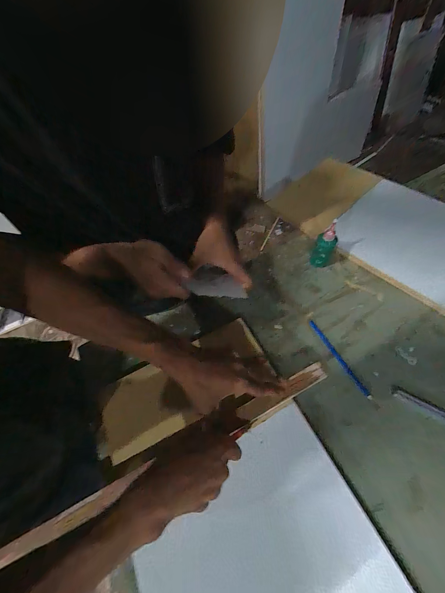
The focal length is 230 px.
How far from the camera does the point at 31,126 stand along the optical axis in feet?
0.73

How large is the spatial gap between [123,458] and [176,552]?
142 mm

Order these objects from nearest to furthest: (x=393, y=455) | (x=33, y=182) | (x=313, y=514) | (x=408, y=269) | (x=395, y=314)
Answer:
(x=33, y=182) < (x=313, y=514) < (x=393, y=455) < (x=395, y=314) < (x=408, y=269)

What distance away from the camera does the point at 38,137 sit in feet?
0.76

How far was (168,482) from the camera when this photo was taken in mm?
252

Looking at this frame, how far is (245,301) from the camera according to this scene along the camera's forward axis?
506 mm

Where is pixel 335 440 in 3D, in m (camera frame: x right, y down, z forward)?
(0.179, 0.228, 0.366)

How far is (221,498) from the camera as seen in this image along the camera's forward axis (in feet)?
1.11

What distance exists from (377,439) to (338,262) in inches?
13.70

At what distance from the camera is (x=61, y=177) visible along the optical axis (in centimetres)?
27.4

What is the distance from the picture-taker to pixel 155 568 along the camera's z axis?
0.31 metres

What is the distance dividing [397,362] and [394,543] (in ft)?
0.82

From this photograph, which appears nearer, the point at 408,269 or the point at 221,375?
the point at 221,375

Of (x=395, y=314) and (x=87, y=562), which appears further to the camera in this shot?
(x=395, y=314)

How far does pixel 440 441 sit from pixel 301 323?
265mm

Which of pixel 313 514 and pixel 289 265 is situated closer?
pixel 313 514

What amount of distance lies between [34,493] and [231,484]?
0.29 meters

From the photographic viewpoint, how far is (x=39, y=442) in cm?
37.4

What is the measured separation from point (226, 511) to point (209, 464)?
126mm

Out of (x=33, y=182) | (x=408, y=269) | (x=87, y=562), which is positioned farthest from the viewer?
(x=408, y=269)

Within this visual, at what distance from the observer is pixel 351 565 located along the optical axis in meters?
0.29

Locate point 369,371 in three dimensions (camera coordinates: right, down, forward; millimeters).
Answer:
(265, 134, 417)

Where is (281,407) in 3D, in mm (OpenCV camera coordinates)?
(99, 184, 383)
